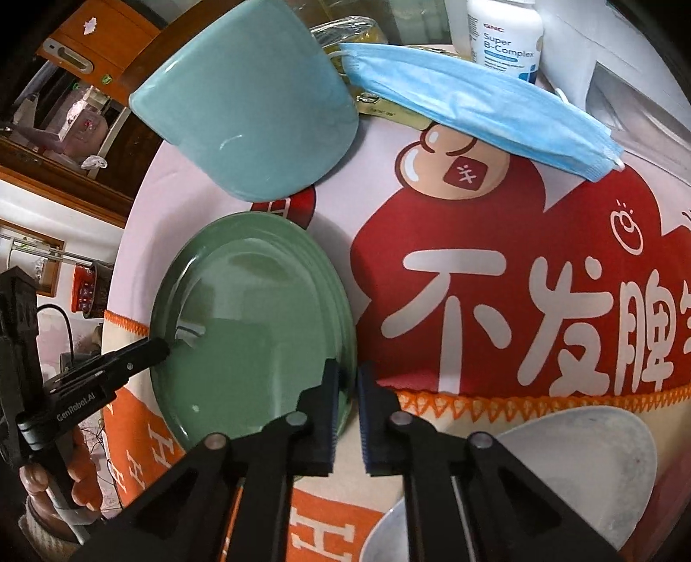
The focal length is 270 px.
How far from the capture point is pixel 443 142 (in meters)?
0.140

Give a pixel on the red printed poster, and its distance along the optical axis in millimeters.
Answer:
(518, 281), 115 millimeters

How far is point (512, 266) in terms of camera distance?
117 millimetres

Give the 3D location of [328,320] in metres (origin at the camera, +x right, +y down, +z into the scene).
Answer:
(-0.009, 0.012, 0.137)

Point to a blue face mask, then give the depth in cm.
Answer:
[474, 99], 10.3 cm

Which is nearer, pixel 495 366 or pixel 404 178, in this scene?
pixel 495 366

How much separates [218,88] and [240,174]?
0.215ft

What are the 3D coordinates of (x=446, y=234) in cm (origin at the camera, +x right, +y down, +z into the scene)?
(5.3, -3.3, 13.1)

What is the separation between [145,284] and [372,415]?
0.877 ft

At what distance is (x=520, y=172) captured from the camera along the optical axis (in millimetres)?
121

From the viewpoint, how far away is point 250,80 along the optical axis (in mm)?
82

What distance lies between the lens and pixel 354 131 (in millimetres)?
147

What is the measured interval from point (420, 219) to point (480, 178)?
47mm

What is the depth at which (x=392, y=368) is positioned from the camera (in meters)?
0.130

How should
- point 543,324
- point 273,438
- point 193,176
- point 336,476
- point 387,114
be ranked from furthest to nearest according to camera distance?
point 193,176 > point 387,114 > point 336,476 > point 543,324 > point 273,438

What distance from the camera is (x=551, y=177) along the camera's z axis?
0.113 m

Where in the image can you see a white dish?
(582, 453)

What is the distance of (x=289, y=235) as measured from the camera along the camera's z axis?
0.482 feet

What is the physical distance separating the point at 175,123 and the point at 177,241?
0.145 meters

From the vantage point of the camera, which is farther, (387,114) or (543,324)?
(387,114)
